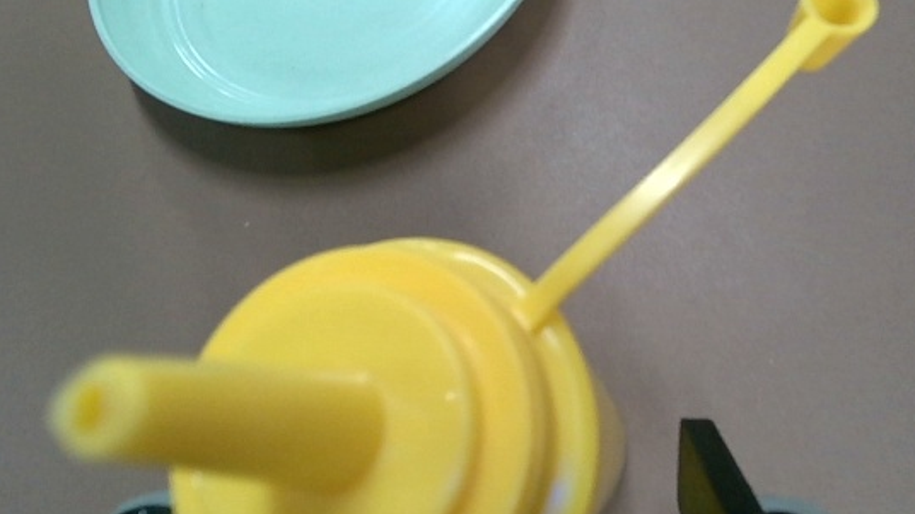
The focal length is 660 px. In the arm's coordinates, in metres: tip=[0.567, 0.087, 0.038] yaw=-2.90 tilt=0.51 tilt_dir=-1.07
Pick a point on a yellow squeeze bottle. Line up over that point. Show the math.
Yellow squeeze bottle: at (391, 427)
Where the gripper would land: (491, 433)
Error right in the picture ≈ 0.010 m (measured in the arm's xy plane; from this camera angle, the point appears left of the landing spot)
Error up in the picture ≈ -0.002 m
Picture right, in the arm's axes = (cos(yaw), sin(yaw)) = (cos(-2.90), sin(-2.90)) = (-0.971, -0.239)
Picture up, in the arm's axes = (-sin(yaw), cos(yaw)) = (0.239, -0.971)
Move = error right × picture right + error up × picture up = 0.010 × (-0.971, -0.239) + (-0.002) × (0.239, -0.971) = (-0.010, 0.000) m
Goal = tip + move = (0.567, 0.087) + (-0.010, 0.000) = (0.557, 0.087) m
Distance to move = √((-0.010)² + 0.000²) = 0.010 m
Already lined up (within 0.02 m)? 0.010 < 0.02, so yes
